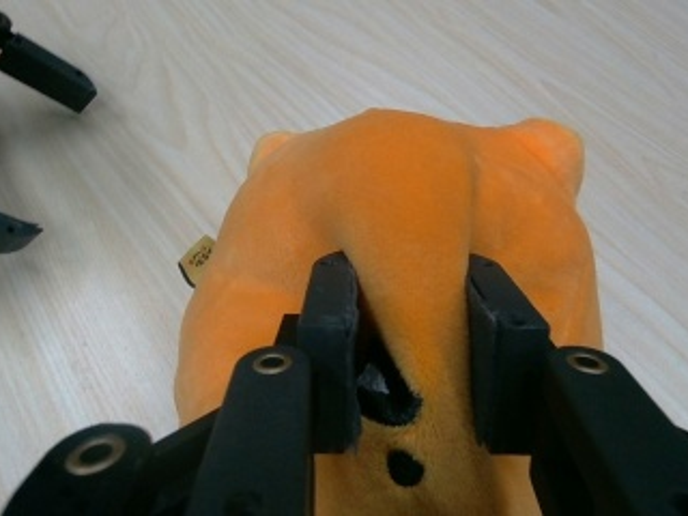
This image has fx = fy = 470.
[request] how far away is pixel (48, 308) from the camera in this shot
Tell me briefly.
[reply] Around 21.4 centimeters.
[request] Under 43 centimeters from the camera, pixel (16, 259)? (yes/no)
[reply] yes
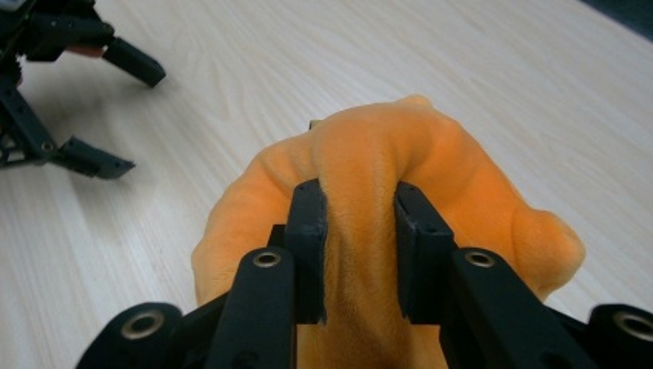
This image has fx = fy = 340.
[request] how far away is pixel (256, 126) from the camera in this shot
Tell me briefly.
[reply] Around 26.1 centimeters.
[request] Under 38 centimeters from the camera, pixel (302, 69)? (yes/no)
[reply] yes
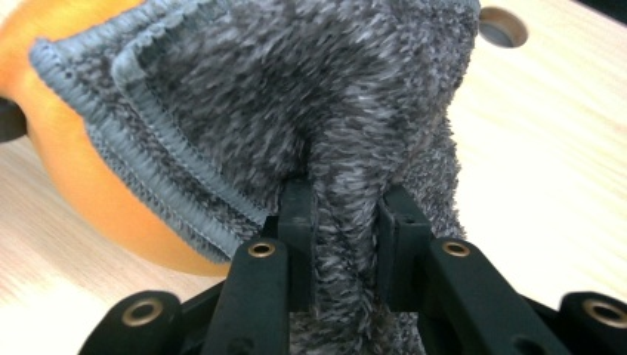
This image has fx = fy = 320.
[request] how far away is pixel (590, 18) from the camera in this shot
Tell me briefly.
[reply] Around 30.5 centimeters.
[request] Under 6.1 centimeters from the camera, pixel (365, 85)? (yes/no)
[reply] no
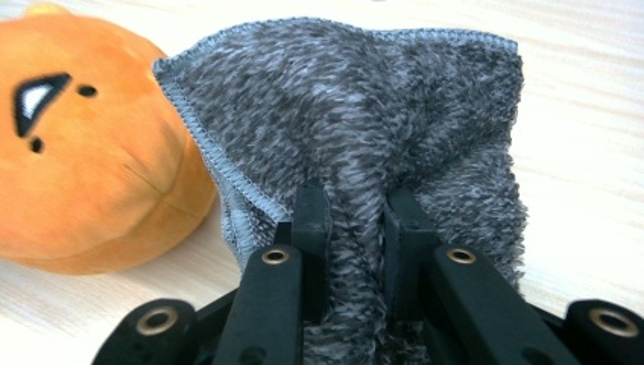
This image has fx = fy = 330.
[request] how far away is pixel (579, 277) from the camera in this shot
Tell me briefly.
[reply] Around 17.4 centimeters.
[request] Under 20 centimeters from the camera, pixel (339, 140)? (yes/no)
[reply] yes
